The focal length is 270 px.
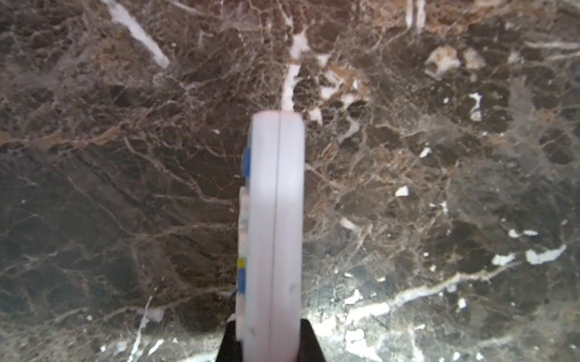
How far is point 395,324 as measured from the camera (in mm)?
131

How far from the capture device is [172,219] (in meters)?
0.113

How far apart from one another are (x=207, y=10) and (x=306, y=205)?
90mm

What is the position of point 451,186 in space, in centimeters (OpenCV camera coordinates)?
(7.5, 0.3, 13.2)

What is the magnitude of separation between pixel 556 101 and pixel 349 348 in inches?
5.84

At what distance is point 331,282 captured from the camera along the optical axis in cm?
12.5

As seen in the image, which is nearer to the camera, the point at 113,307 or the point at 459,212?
the point at 113,307

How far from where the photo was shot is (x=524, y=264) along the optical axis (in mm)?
140

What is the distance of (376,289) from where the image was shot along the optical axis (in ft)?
0.422

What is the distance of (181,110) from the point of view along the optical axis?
4.41 inches

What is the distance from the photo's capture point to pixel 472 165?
133 mm

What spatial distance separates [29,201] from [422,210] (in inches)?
6.84

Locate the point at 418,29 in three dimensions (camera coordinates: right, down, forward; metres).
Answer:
(0.058, -0.064, 0.126)

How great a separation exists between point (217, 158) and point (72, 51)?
7.2 centimetres

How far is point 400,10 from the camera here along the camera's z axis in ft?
0.409

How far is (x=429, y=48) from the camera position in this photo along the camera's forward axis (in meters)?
0.128

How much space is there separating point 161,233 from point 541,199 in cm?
18.1

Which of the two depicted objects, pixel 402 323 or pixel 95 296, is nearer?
pixel 95 296

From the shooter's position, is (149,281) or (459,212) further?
(459,212)

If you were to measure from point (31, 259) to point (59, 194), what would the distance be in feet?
0.095

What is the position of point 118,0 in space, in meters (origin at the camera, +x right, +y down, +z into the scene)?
(-0.072, -0.071, 0.106)
